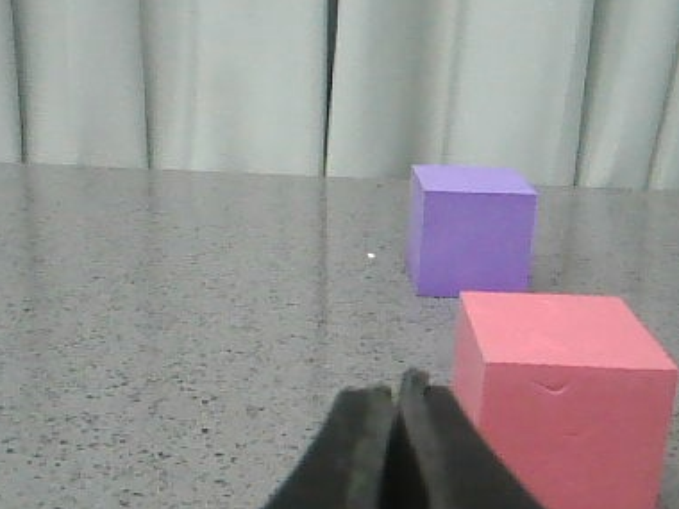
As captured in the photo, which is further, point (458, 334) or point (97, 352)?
point (97, 352)

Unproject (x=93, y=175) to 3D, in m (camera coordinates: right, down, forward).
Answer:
(-0.191, -0.061, 0.697)

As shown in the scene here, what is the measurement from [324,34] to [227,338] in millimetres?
353

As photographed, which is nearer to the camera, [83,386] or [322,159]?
[83,386]

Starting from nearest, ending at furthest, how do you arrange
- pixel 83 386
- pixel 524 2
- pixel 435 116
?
pixel 83 386 < pixel 524 2 < pixel 435 116

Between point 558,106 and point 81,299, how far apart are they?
1.367 feet

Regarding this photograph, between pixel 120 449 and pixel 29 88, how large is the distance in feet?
1.550

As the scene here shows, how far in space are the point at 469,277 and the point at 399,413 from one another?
36.6cm

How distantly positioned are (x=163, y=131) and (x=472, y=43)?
26.0cm

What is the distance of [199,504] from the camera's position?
11.46 inches

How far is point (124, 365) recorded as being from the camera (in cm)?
38.6

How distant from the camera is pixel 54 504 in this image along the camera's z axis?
0.289 metres

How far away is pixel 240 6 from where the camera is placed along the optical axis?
68.7 cm

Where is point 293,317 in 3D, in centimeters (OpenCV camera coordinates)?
(-2.3, 3.1, 44.3)

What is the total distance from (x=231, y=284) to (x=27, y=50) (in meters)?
0.338

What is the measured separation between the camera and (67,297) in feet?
1.506

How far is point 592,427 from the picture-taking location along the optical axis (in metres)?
0.266

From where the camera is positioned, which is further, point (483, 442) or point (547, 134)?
point (547, 134)

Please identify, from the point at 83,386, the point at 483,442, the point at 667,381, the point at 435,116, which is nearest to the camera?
the point at 483,442

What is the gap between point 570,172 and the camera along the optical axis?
0.724 meters

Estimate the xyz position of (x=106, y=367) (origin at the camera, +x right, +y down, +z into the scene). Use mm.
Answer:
(-99, 48, 383)

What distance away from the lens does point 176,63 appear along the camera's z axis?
707 millimetres

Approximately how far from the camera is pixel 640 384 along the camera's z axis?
26.0 centimetres
